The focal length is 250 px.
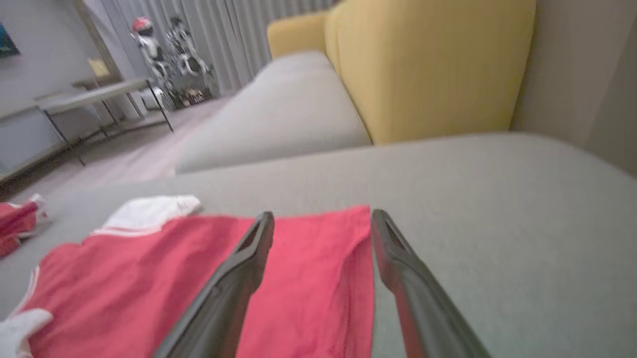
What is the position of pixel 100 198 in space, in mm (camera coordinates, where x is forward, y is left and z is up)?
(472, 431, 1)

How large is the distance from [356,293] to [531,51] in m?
0.629

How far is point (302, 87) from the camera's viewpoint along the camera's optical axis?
1024mm

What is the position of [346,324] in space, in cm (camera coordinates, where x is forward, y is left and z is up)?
(19.0, -2.2, -9.8)

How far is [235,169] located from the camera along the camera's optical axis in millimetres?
465

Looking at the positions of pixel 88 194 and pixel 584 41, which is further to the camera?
pixel 88 194

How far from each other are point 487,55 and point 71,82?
3.641 m

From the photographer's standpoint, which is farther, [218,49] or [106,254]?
[218,49]

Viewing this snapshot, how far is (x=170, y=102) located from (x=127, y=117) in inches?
20.04

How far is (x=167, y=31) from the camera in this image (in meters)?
3.185

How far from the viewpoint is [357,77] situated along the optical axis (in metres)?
0.820

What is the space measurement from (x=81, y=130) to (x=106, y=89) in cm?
63.6

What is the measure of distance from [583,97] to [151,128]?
2.850 metres

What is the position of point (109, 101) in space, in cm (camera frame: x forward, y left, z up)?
(246.9, 217.7, 101.3)

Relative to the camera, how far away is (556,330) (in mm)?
170

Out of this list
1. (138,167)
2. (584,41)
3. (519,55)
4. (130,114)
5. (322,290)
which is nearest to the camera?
(322,290)

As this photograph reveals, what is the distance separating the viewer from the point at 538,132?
0.515 m

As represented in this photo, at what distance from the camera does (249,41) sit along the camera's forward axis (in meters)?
3.298

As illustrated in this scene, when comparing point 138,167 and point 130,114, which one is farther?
point 130,114

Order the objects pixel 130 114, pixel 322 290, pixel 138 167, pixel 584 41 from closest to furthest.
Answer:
1. pixel 322 290
2. pixel 584 41
3. pixel 138 167
4. pixel 130 114

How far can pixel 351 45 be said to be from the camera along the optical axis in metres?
0.880

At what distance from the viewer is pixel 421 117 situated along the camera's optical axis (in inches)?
21.64

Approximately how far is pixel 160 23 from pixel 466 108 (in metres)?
4.143
